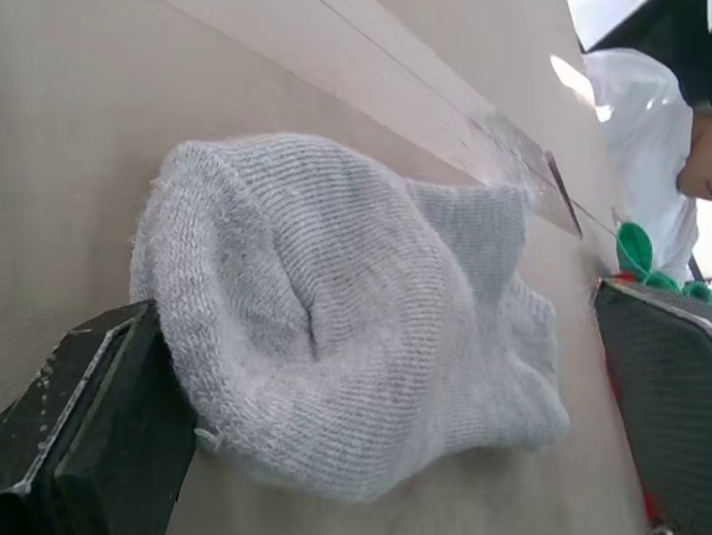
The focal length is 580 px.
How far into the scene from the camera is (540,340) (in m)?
0.20

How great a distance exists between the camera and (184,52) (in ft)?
0.41

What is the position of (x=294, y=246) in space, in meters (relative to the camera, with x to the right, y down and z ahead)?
(-0.012, -0.004, 0.109)

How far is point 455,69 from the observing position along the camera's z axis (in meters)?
0.27

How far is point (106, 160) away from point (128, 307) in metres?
0.03

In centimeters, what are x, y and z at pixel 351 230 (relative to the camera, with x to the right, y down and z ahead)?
(-0.1, -0.8, 11.9)

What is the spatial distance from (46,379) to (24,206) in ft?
0.11

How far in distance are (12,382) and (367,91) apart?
145 millimetres

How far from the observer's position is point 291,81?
0.16 m

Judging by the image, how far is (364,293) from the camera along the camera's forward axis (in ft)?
0.38

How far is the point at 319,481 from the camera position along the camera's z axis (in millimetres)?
83

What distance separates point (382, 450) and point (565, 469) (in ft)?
0.50

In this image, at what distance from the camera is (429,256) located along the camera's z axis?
12.6 cm

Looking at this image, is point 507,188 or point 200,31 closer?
point 200,31

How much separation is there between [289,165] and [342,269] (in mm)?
23

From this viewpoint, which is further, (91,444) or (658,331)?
(658,331)

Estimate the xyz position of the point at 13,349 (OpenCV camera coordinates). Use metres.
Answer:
(-0.048, 0.011, 0.080)

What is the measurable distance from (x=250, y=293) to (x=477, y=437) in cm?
7.8

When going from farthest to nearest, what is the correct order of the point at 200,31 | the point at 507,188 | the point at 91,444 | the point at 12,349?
the point at 507,188 → the point at 200,31 → the point at 12,349 → the point at 91,444

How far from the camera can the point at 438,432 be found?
12.3 centimetres

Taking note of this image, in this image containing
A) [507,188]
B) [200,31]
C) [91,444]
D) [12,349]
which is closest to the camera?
[91,444]

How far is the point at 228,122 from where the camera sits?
127mm

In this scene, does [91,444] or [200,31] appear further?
[200,31]
